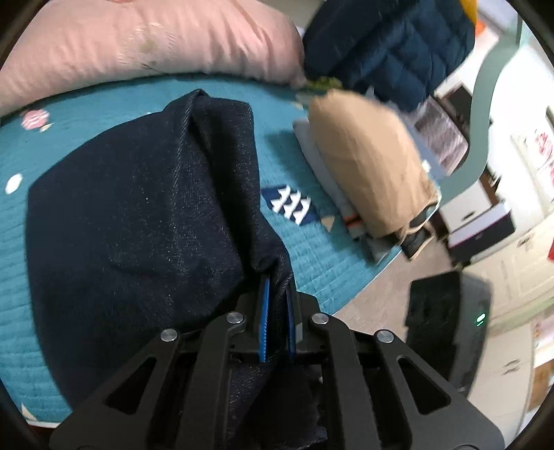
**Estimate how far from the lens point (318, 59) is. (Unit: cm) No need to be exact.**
38 cm.

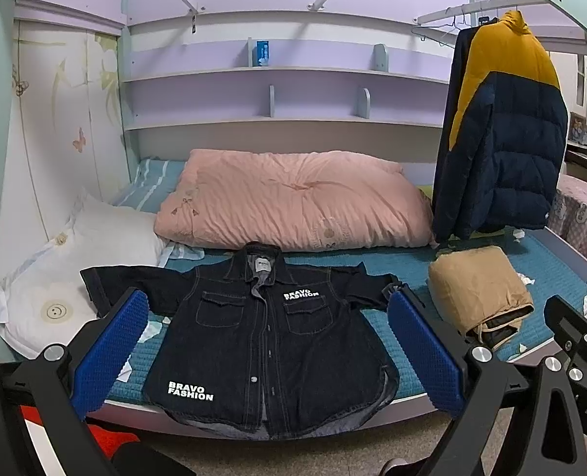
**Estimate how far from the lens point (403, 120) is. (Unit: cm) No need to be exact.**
134 cm.

